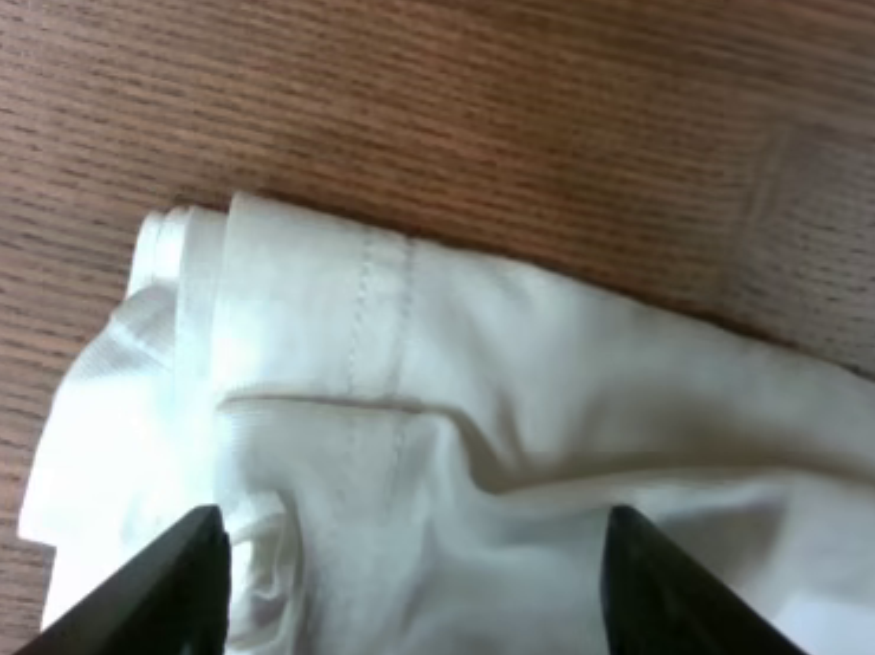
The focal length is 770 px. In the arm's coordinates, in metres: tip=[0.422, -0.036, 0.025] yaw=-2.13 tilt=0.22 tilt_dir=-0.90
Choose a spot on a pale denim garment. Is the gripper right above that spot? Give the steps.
Pale denim garment: at (360, 381)
Spot straight below the gripper: (404, 456)
Gap right in the picture: about -0.007 m
Gap up in the picture: about 0.012 m
Picture right, in the arm's axes = (cos(yaw), sin(yaw)) = (cos(-2.13), sin(-2.13)) = (-0.531, -0.848)
Picture up, in the arm's axes = (-sin(yaw), cos(yaw)) = (0.848, -0.531)
Move = gap right * picture right + gap up * picture up = -0.007 * (-0.531, -0.848) + 0.012 * (0.848, -0.531) = (0.014, 0.000) m
Target = tip + move = (0.422, -0.036) + (0.014, 0.000) = (0.436, -0.036) m
Length of the move = sqrt(0.014^2 + 0.000^2) = 0.014 m
Lined up (within 0.02 m)? 0.014 < 0.02, so yes
